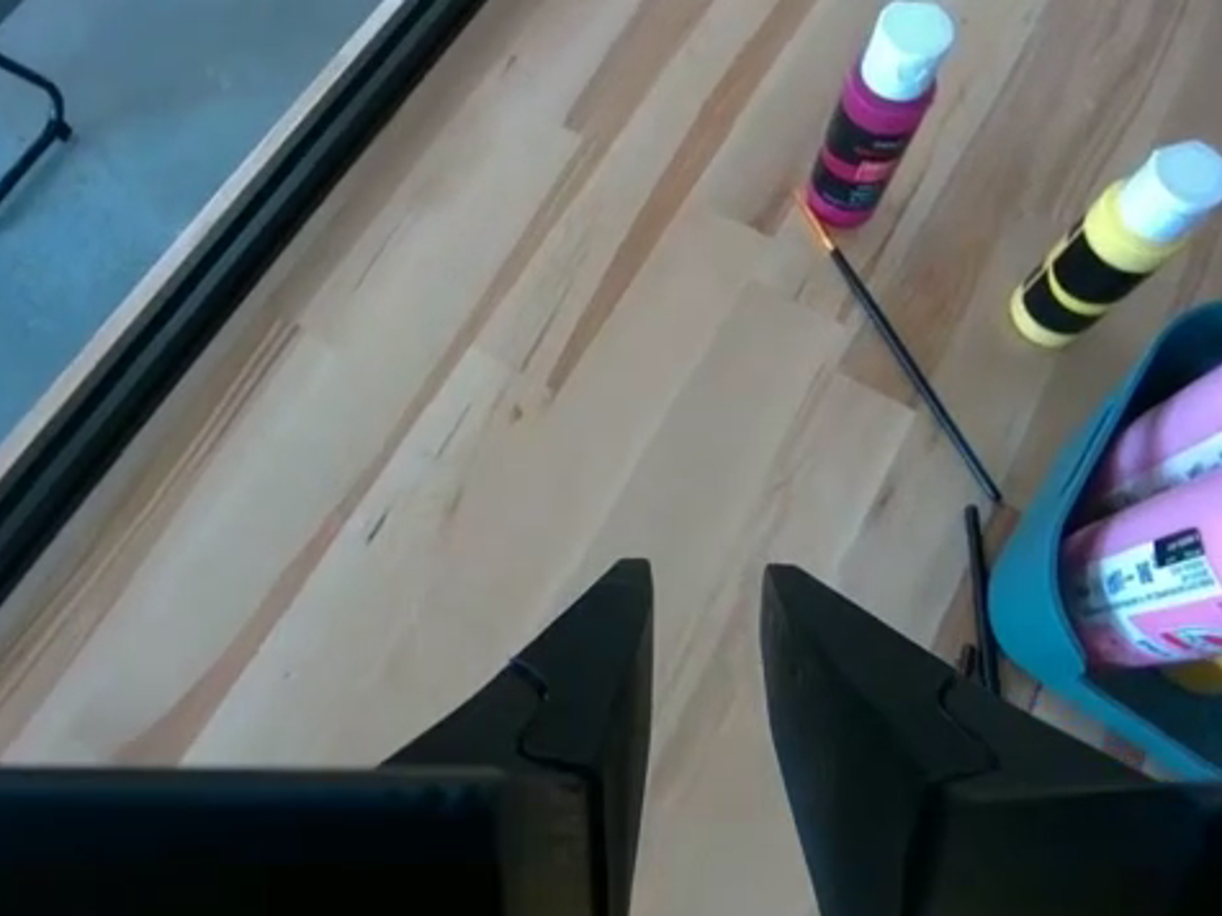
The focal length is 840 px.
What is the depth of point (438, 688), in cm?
31.1
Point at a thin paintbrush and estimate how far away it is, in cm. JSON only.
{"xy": [839, 258], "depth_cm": 36.8}
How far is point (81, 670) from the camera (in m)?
0.31
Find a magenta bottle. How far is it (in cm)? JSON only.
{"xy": [883, 104], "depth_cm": 30.6}
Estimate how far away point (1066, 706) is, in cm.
31.6
